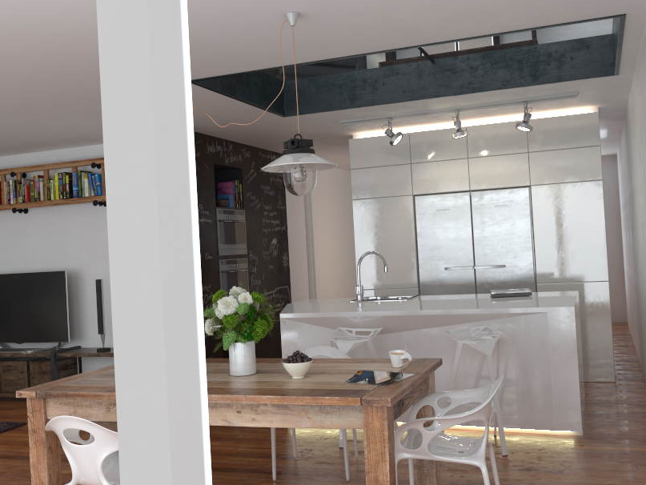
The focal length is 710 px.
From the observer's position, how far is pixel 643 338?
623 centimetres

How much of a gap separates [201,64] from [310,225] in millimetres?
5041

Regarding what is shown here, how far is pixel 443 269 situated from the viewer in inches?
271

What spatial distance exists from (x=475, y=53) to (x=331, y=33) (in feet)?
6.77

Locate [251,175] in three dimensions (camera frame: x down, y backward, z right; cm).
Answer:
(-72, -770, -77)

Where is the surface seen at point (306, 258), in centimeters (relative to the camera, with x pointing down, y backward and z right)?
(20, -923, -22)

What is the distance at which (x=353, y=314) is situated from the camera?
5172mm

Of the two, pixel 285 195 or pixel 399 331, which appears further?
pixel 285 195

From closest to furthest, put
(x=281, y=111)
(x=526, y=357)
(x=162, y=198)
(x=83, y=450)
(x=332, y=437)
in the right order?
1. (x=162, y=198)
2. (x=83, y=450)
3. (x=526, y=357)
4. (x=332, y=437)
5. (x=281, y=111)

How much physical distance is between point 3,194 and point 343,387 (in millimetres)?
5595

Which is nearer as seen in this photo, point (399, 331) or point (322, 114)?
point (399, 331)

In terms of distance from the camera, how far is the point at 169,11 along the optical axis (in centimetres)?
106

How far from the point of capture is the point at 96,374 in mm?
3857

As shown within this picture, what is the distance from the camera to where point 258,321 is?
352cm

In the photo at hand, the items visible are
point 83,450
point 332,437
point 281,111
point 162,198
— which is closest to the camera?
point 162,198

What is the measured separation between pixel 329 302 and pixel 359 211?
1582 millimetres

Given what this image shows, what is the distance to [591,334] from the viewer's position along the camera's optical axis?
6.37 meters

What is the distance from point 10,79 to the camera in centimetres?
449

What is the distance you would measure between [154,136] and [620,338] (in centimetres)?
891

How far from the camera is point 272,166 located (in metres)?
3.34

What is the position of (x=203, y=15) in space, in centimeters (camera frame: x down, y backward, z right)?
(-110, -346, -58)

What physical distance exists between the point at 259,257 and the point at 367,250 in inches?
51.5

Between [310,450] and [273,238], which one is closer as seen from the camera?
[310,450]
